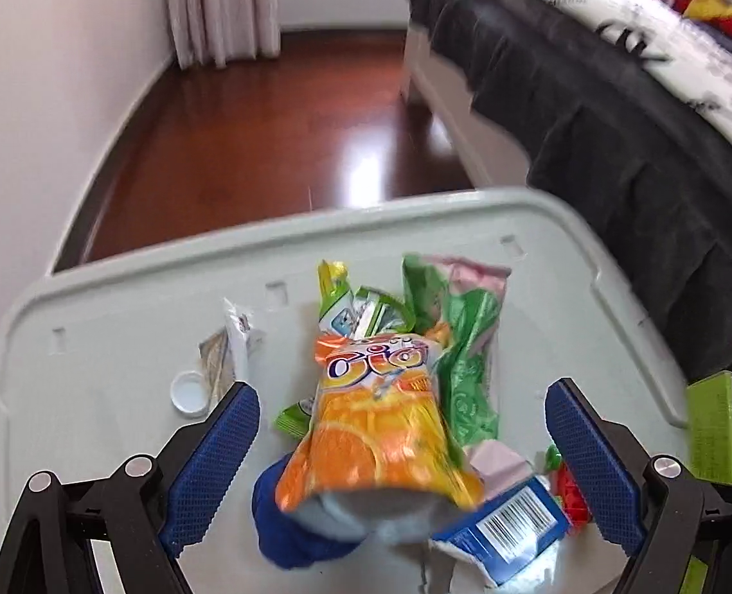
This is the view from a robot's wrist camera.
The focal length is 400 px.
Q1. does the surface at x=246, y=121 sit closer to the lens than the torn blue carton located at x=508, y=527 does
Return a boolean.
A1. False

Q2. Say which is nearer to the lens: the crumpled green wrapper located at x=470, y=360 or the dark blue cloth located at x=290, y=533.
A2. The dark blue cloth

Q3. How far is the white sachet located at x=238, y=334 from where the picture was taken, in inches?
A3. 10.1 inches

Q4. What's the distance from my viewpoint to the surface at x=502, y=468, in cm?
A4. 20.1 centimeters

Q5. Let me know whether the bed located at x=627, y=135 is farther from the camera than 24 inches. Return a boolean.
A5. False

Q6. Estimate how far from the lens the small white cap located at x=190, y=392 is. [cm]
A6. 27.5 centimeters

